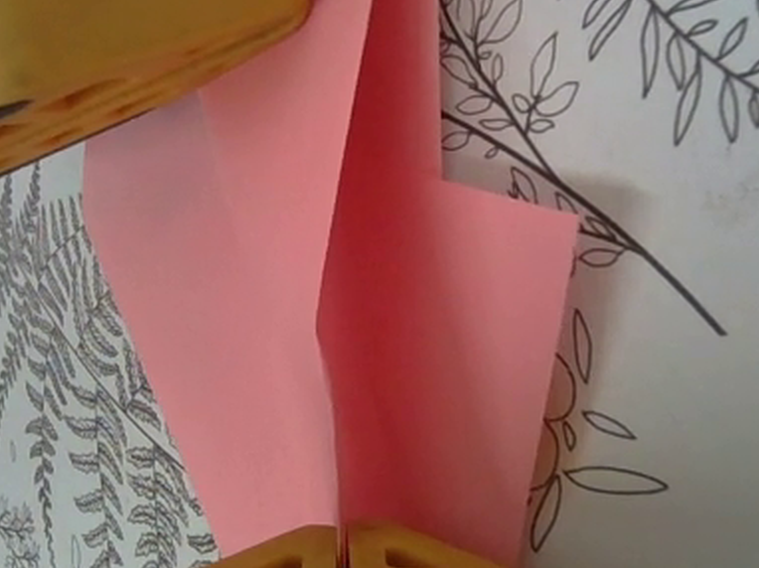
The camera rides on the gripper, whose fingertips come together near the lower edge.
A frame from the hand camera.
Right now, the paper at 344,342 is three centimetres from the gripper tips.
